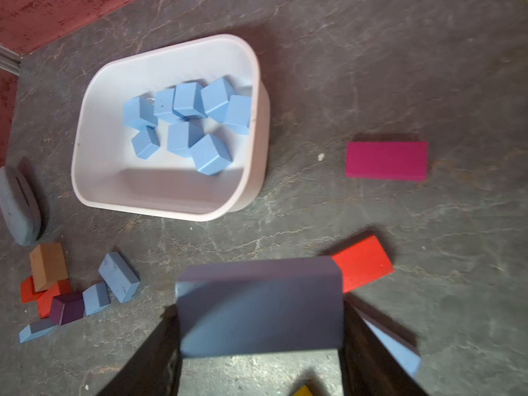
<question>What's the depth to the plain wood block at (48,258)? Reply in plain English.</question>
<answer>The plain wood block at (48,258) is at a depth of 13.8 in.</answer>
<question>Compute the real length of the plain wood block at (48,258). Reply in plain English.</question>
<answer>Lengthwise, the plain wood block at (48,258) comes in at around 2.5 in.</answer>
